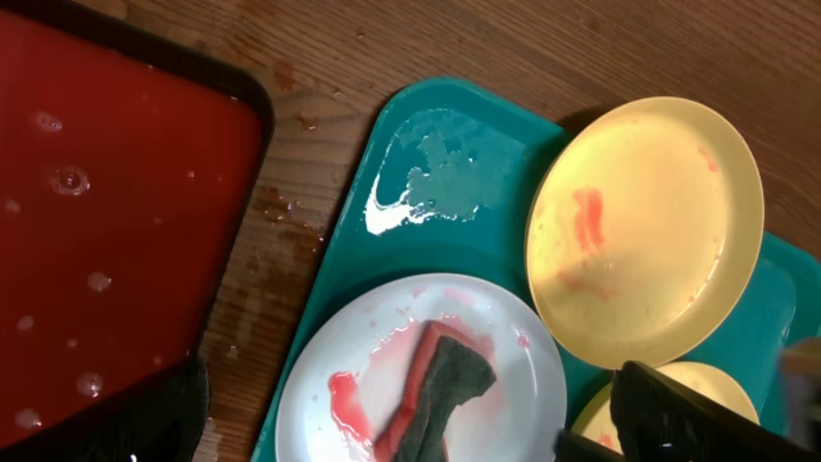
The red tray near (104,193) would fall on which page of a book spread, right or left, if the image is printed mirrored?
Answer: right
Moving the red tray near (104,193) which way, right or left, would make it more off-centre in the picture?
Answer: left
